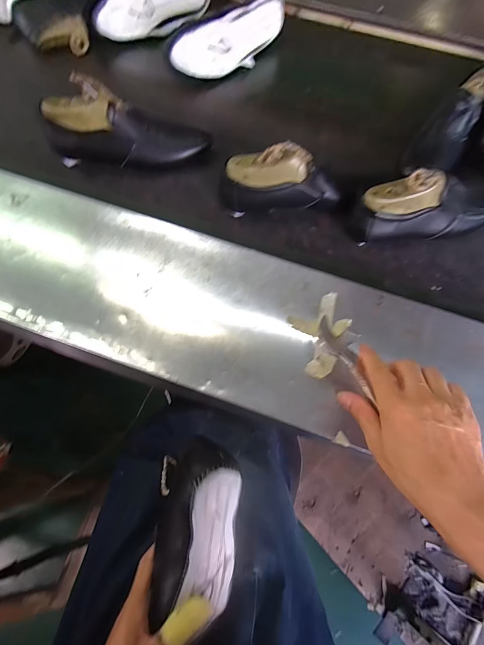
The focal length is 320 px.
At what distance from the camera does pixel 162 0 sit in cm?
71.1

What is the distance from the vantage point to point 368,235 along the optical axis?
51.9 centimetres

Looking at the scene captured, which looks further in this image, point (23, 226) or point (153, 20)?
point (153, 20)

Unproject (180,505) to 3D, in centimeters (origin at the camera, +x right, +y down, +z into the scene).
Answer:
(-6.9, 20.6, 36.5)

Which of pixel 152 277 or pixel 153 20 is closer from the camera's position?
pixel 152 277

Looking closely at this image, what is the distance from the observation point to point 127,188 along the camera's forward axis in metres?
0.593

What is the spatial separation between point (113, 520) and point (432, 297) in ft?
2.001

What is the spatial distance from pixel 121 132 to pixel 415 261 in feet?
1.756

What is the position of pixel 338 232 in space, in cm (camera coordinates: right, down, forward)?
(16.8, -15.8, 56.2)

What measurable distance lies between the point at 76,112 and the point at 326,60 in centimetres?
55.1

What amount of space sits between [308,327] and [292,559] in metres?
0.302

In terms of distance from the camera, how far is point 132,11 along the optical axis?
69.4cm

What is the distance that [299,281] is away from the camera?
474 millimetres

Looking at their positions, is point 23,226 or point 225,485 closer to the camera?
point 225,485

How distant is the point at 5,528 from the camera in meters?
0.925

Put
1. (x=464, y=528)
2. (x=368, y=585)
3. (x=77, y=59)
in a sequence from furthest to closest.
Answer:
(x=368, y=585) → (x=77, y=59) → (x=464, y=528)

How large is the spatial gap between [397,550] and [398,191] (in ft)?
2.950

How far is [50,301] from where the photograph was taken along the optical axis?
461 millimetres

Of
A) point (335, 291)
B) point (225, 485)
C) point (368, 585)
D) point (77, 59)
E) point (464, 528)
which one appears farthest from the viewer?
point (368, 585)

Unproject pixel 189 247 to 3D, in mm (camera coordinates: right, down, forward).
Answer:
(-79, -114, 495)

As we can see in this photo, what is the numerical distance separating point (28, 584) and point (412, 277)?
3.846 ft

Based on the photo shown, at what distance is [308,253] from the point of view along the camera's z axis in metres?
0.530

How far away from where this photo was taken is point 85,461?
1.050 m
